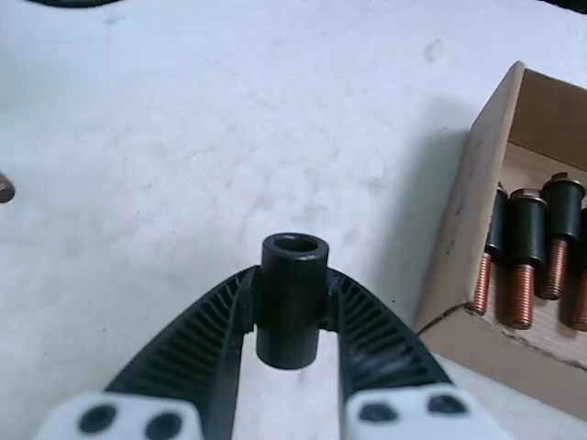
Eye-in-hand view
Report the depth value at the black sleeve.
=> Somewhere near 12.0cm.
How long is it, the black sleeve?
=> Best guess, 4.2cm.
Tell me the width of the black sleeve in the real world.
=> 1.9cm
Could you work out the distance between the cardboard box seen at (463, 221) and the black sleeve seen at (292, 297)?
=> Estimated: 10.2cm.
